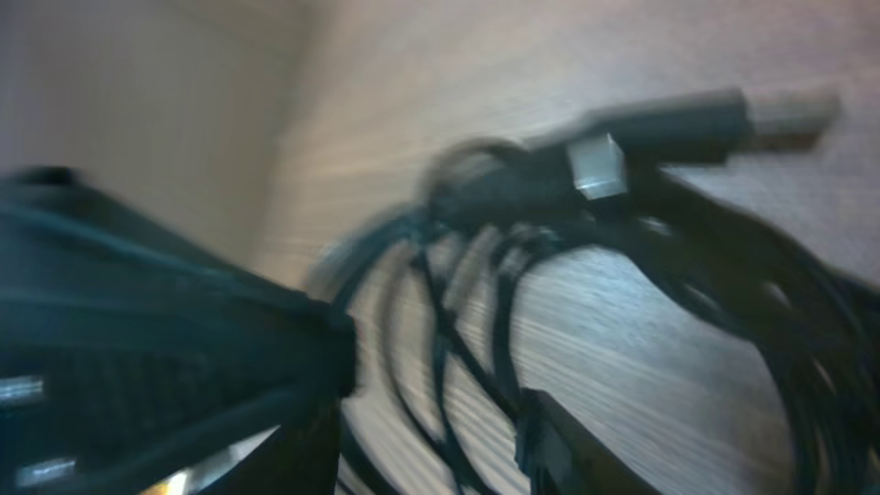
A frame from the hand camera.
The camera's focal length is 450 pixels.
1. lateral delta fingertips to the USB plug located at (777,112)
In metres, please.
right: 0.103 m
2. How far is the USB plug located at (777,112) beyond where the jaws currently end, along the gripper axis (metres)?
about 0.067 m
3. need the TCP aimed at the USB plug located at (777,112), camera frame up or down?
up
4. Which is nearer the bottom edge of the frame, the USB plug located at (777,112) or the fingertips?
the fingertips
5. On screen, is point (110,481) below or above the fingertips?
below
